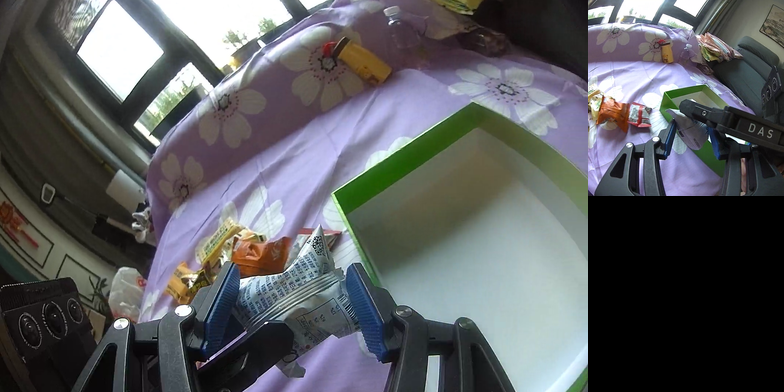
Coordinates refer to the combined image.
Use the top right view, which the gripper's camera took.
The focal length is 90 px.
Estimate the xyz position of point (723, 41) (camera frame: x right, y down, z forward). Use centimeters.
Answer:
(55.2, -86.6, 111.3)

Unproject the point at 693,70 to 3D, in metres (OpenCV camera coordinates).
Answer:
(0.051, -0.207, 0.662)

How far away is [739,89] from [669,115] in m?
0.695

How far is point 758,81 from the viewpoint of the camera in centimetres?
64.7

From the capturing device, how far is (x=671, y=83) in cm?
40.4

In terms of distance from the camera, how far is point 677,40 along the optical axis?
56.3 centimetres

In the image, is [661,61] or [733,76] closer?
[661,61]

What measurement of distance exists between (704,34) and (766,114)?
4.644 ft

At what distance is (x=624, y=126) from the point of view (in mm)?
176

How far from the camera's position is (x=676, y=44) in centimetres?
56.1

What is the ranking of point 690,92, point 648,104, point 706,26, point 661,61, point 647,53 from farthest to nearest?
1. point 706,26
2. point 661,61
3. point 647,53
4. point 690,92
5. point 648,104

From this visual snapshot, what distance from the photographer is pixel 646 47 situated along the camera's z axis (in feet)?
1.532

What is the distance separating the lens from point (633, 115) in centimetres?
20.6

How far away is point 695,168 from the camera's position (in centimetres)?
17.2

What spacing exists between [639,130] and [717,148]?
0.195 meters

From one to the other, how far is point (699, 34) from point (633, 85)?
4.371ft

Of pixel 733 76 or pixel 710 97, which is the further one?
pixel 733 76
